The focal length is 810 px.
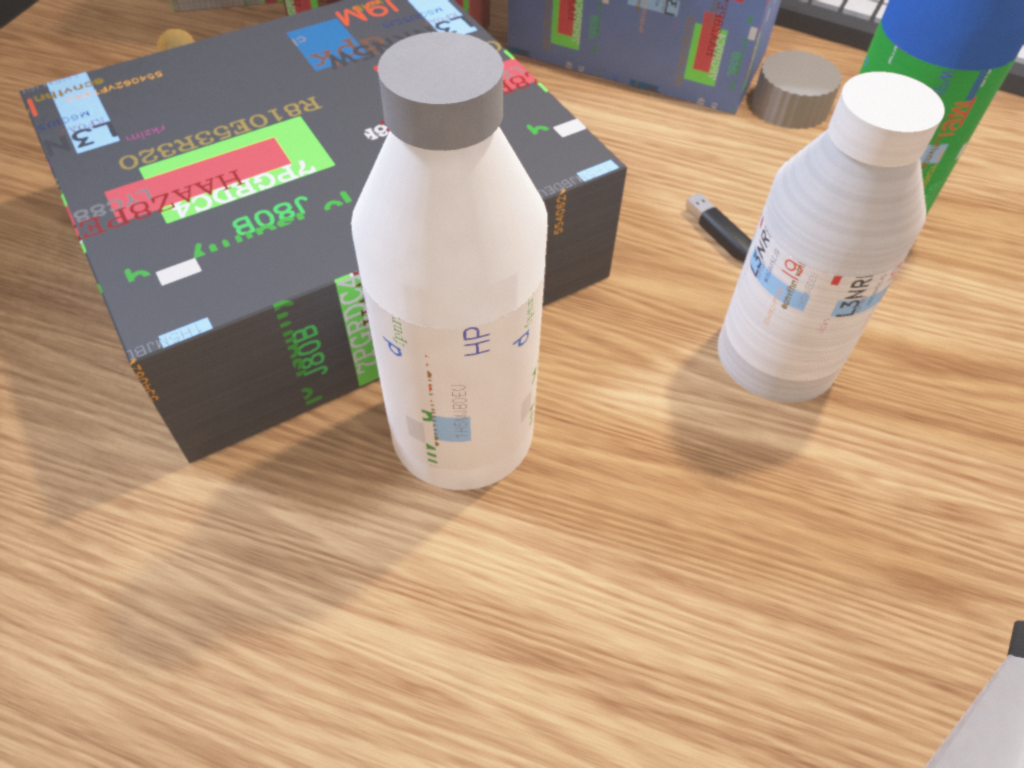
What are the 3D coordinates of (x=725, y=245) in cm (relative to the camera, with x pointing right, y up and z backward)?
(10.0, 6.5, -37.8)

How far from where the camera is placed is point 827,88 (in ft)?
1.399

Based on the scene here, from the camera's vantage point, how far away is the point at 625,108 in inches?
17.61

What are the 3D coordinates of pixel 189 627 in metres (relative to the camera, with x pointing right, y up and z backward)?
(-0.109, -0.082, -0.273)

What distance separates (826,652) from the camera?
0.890 ft

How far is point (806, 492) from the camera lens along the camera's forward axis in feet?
1.007

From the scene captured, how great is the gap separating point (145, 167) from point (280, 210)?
6.1 cm

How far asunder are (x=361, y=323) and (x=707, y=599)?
0.160 m

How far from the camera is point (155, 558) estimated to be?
28.7cm

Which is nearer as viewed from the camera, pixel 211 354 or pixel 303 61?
pixel 211 354

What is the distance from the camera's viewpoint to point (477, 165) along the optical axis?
203mm

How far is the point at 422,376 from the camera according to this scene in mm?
249

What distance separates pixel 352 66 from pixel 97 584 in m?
0.235

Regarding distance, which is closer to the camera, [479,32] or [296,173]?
[296,173]

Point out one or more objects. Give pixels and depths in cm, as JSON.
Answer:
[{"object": "bottle", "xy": [452, 265], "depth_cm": 21.3}, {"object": "box", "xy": [266, 200], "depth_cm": 30.4}]

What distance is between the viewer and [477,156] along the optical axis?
202 millimetres

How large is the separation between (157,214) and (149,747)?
7.20 inches

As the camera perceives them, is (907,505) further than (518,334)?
Yes
